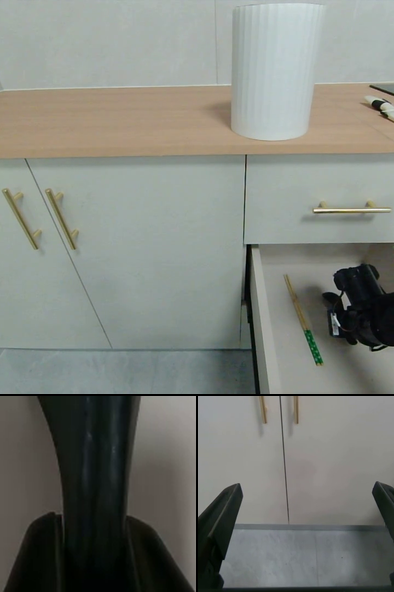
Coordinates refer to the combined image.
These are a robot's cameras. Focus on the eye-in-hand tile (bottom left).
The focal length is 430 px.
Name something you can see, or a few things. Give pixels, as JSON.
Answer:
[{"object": "glossy black spoon", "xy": [92, 437]}]

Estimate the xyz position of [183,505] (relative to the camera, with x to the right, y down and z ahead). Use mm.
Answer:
(29, 4, 149)

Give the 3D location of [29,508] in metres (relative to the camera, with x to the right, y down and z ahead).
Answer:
(-0.024, 0.005, 0.146)

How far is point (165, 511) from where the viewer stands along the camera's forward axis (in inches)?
5.83

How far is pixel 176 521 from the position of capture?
14.9cm

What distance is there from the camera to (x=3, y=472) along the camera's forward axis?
0.477 feet

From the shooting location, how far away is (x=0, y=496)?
0.479 ft

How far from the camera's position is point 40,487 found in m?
0.145

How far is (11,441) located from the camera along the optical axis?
144 millimetres

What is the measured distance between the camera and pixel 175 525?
0.149 meters

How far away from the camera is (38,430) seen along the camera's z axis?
142 mm
